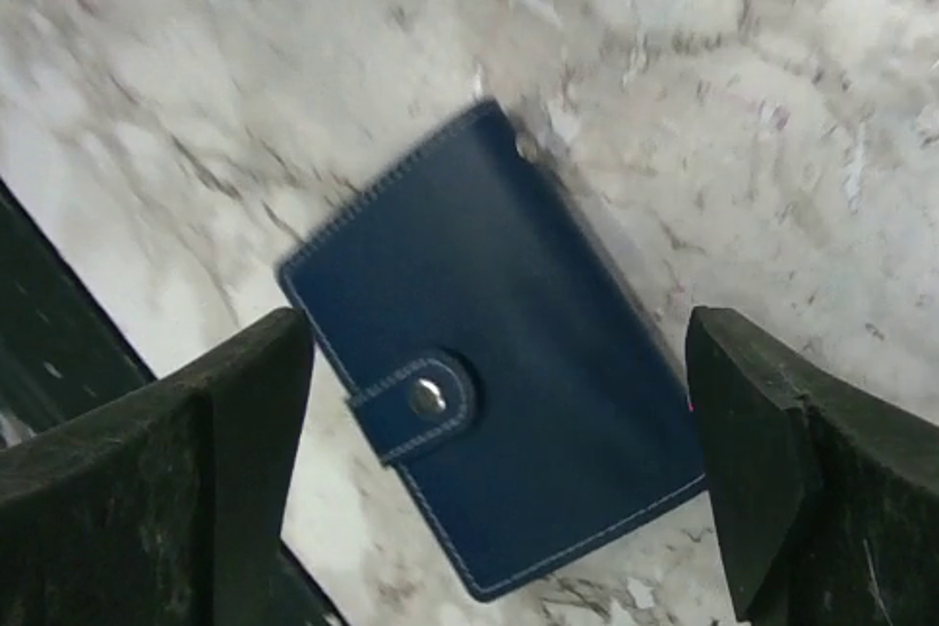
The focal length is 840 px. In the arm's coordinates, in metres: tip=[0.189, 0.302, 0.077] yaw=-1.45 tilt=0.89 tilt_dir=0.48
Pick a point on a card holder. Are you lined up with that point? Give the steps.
Card holder: at (483, 334)
Going straight down, the gripper lands at: (592, 285)
Offset right in the image ≈ -0.027 m
Offset up in the image ≈ -0.012 m
Image right, in the arm's axes = (cos(yaw), sin(yaw)) = (cos(-1.45), sin(-1.45)) = (0.121, -0.993)
Image up, in the arm's axes = (-sin(yaw), cos(yaw)) = (0.993, 0.121)
Move = offset right × image right + offset up × image up = -0.027 × (0.121, -0.993) + (-0.012) × (0.993, 0.121) = (-0.015, 0.025) m
New position = tip + move = (0.189, 0.302) + (-0.015, 0.025) = (0.174, 0.327) m
Distance to move = √((-0.015)² + 0.025²) = 0.029 m
Lined up (within 0.02 m)? 0.029 ≥ 0.02, so no
